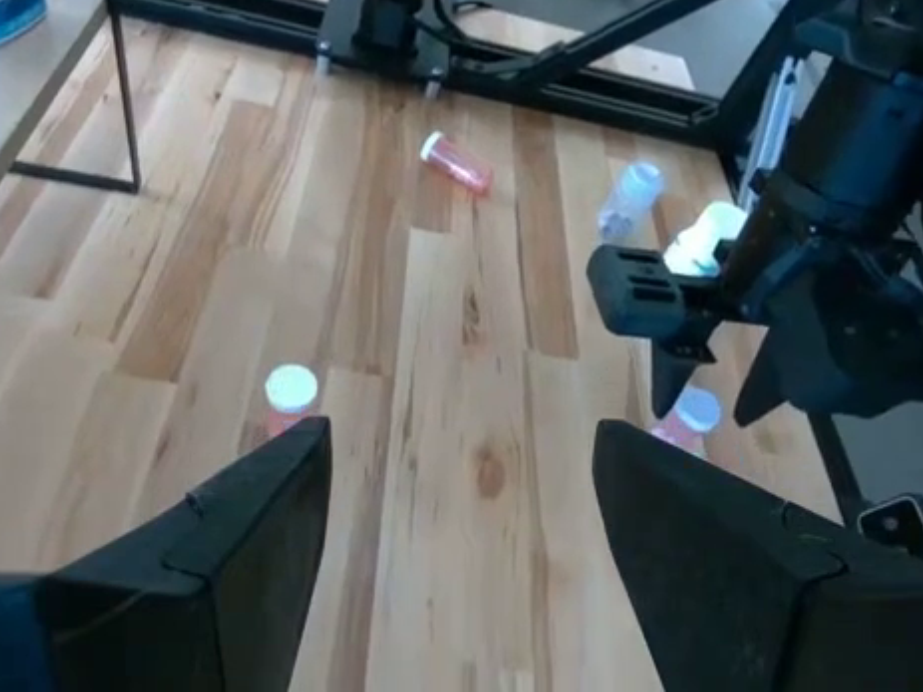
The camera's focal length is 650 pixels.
How far apart sideways are the gripper tips and the white cap at 290,381, and in what direction?
[A] right 7.7 centimeters [B] left 7.7 centimeters
Answer: [B]
Robot, how far forward along the gripper's axis is the white cap at 290,381 from your fingertips?
[A] 10.2 centimeters [B] 4.9 centimeters [C] 43.9 centimeters [D] 21.2 centimeters
Answer: [D]
